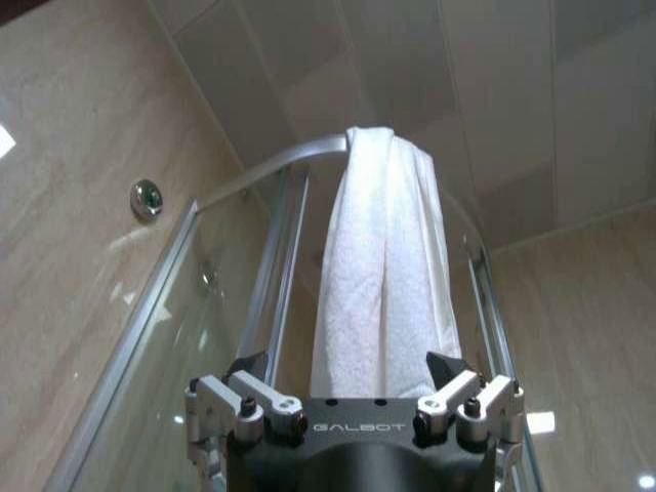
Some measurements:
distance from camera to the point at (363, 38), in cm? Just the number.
111.3
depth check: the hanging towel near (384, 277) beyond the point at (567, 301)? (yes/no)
No
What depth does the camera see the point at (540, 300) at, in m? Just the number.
1.308
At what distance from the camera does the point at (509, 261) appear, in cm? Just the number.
147.3
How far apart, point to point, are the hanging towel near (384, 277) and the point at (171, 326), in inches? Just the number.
25.3
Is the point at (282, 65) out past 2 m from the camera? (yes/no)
No
